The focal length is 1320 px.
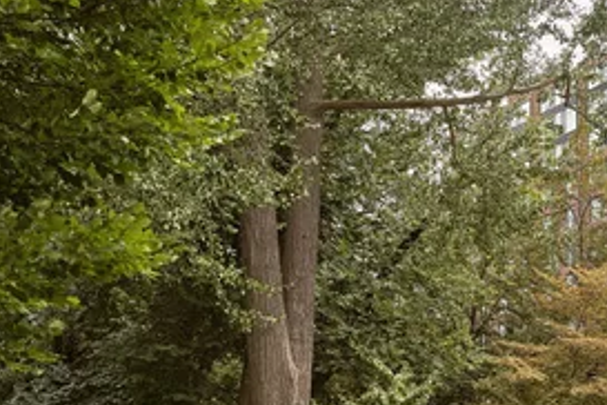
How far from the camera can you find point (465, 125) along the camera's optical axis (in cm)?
2095

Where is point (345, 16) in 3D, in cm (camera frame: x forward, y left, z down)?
(1827, -58, -257)

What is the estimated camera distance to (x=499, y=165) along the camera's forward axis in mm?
20019

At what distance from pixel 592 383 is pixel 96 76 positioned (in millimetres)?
37108

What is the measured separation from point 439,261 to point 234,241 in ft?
17.4

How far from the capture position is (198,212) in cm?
1753

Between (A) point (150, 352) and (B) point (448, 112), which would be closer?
(B) point (448, 112)

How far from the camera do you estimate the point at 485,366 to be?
1958 inches

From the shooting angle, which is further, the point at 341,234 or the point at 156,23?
the point at 341,234

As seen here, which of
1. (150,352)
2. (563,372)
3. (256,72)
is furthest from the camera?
(563,372)

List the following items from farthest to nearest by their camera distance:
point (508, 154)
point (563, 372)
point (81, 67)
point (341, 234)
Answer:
point (563, 372), point (341, 234), point (508, 154), point (81, 67)

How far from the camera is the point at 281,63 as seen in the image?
17920mm

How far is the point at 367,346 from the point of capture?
3149 centimetres

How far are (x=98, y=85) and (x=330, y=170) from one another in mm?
14352

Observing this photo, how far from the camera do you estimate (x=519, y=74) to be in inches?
748

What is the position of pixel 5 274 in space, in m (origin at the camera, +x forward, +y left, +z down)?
(8.55, 1.95, 0.47)

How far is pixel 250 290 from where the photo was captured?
770 inches

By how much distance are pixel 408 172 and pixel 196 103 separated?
5786 millimetres

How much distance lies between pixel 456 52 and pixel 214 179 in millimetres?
4242

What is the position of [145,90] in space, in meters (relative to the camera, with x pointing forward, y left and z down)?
(8.38, 1.01, -0.72)

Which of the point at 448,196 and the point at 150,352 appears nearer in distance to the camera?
the point at 448,196

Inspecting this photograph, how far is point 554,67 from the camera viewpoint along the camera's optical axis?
19.3 m

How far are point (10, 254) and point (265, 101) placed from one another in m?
9.93
